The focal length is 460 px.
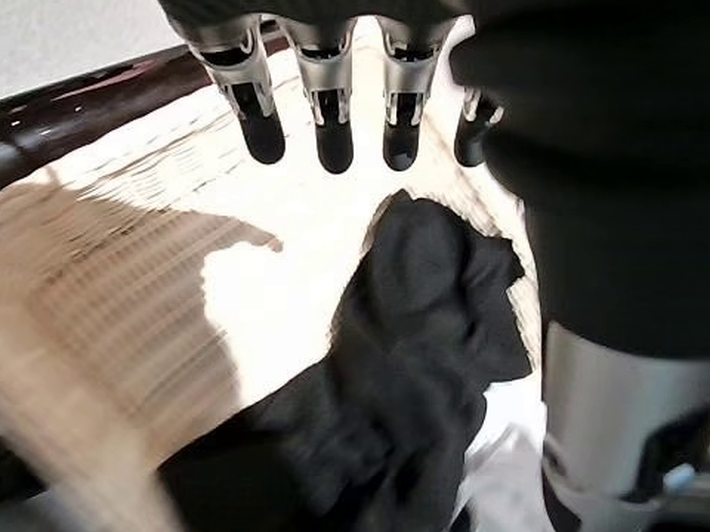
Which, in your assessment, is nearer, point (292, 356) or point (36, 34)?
point (292, 356)

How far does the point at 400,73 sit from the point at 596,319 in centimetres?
10.7

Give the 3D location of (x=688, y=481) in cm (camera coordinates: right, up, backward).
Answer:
(5.4, -3.5, -7.5)

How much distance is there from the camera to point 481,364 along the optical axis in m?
0.331

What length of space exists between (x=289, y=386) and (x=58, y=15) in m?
0.678

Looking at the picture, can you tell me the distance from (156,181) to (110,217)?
0.109 ft

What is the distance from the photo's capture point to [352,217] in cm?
32.8

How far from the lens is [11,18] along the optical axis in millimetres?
635

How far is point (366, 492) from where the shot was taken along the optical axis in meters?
0.277

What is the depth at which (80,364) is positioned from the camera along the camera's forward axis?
23.2cm

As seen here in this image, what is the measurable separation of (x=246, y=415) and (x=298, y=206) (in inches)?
5.53

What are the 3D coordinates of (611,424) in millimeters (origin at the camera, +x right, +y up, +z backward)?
(41, -25, -74)

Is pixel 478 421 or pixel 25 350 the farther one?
pixel 478 421

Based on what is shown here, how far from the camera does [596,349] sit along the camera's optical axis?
2.72 inches

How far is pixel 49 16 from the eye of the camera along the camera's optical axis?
0.655 m

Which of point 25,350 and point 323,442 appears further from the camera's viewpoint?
point 323,442

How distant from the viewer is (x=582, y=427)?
77 millimetres
